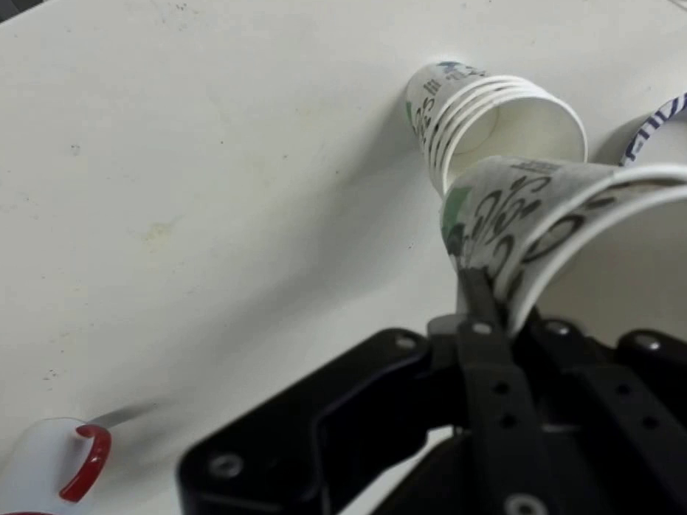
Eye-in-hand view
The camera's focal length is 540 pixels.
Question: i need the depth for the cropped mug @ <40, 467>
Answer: 0.491 m

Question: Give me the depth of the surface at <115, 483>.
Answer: 0.601 m

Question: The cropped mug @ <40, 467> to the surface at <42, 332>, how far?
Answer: 0.117 m

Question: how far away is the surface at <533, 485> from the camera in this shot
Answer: 0.071 m

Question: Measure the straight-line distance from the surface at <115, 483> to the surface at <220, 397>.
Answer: 0.161 m

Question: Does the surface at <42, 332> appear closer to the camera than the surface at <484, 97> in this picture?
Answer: no

